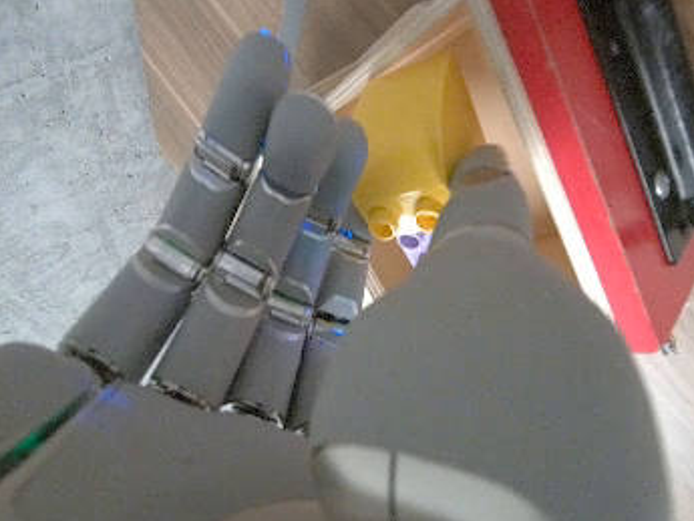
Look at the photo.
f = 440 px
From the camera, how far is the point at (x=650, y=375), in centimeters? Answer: 24.4 cm.
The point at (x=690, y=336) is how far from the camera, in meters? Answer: Close to 0.218 m.
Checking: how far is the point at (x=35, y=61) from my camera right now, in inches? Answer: Close to 18.4 in.
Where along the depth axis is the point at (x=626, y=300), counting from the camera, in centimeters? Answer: I'd estimate 13.4 cm.
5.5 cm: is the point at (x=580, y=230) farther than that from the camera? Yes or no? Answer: yes
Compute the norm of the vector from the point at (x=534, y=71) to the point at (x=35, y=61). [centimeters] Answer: 52.7 cm
